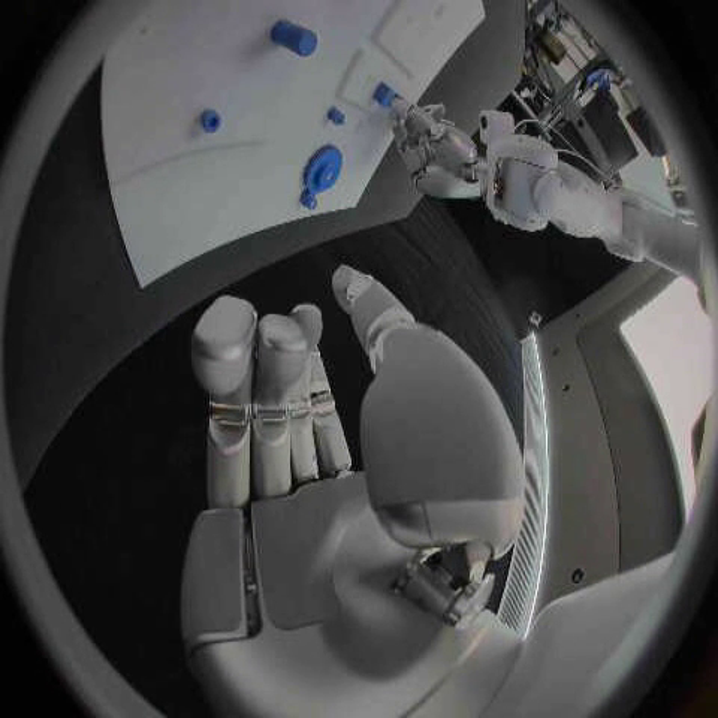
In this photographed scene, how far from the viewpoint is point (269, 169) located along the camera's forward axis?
0.584ft

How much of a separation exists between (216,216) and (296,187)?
0.115 meters

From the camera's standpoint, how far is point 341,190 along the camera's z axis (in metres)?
0.312

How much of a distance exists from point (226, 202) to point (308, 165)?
0.110 metres

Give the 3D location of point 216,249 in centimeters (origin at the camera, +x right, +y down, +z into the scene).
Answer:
(-17.8, -11.4, 21.0)

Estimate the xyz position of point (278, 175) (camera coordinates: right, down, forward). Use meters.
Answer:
(-0.090, -0.176, 0.194)

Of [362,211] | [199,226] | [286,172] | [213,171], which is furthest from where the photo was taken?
[362,211]

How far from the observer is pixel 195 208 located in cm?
14.1

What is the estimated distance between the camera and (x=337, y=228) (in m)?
0.429

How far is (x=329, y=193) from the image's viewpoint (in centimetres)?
29.4

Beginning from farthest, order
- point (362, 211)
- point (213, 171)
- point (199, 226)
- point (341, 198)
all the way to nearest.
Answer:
point (362, 211) > point (341, 198) > point (199, 226) > point (213, 171)

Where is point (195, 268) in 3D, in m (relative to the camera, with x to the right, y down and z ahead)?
(-0.204, -0.093, 0.201)

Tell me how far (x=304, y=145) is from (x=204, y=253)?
16.1 centimetres

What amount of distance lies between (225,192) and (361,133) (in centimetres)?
20.0

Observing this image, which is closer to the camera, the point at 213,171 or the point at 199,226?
the point at 213,171

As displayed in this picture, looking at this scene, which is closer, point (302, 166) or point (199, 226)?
point (199, 226)

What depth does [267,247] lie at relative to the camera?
0.973 feet

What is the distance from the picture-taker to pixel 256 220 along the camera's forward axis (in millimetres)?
223

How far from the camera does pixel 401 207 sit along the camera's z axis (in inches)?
24.47

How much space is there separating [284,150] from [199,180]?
96mm

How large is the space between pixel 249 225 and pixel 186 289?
0.111 meters

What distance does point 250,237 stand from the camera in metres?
0.249

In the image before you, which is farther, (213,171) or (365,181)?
(365,181)
